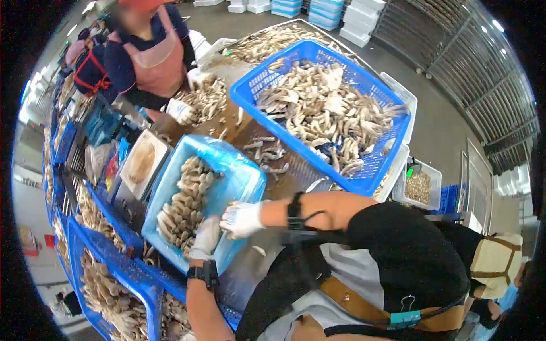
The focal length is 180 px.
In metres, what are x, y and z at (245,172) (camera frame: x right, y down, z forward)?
(-0.095, -0.011, 0.497)

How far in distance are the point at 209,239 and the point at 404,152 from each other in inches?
48.67

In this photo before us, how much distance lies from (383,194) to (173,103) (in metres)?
1.241

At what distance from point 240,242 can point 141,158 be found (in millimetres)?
517

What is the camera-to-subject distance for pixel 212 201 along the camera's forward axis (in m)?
0.594

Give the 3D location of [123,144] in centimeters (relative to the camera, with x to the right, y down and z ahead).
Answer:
(-148.5, -30.6, 116.2)

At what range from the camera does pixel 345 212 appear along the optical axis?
30.3 centimetres

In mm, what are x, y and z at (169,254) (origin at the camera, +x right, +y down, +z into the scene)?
(-355, 255, 442)

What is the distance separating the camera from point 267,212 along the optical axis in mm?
364

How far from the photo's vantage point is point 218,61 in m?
0.825

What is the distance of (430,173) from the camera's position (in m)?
1.380

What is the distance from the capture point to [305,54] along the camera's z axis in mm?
704

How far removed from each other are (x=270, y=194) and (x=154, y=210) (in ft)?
1.425

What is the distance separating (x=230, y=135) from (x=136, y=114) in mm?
1523

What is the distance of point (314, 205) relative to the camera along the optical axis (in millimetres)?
325

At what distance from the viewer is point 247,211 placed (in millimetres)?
378

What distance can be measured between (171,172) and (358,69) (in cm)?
84.6

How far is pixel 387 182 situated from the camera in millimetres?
1014
